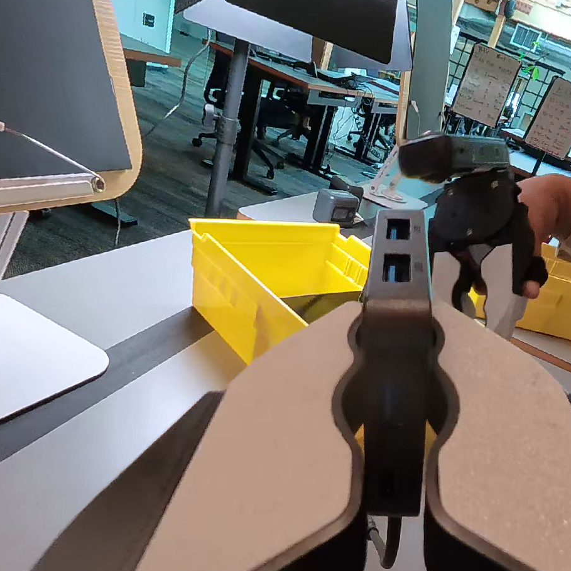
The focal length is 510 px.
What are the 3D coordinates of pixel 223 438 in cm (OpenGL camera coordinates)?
(-0.9, -2.6, -8.6)

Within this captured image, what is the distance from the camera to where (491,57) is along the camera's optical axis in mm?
2421

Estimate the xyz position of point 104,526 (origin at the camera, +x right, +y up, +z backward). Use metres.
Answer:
(-0.023, -0.034, -0.074)

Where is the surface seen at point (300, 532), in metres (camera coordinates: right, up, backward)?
(0.003, -0.034, -0.067)

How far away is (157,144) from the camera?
398.8 centimetres

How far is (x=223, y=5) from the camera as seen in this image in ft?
2.46

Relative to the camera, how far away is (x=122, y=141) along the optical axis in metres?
0.48

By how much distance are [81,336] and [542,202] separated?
44.7 centimetres

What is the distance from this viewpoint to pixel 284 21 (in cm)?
53.7

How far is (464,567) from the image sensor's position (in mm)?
62

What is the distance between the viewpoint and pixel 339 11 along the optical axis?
21.39 inches

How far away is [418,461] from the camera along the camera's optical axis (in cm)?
10.7

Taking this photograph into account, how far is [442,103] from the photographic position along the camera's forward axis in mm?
1350
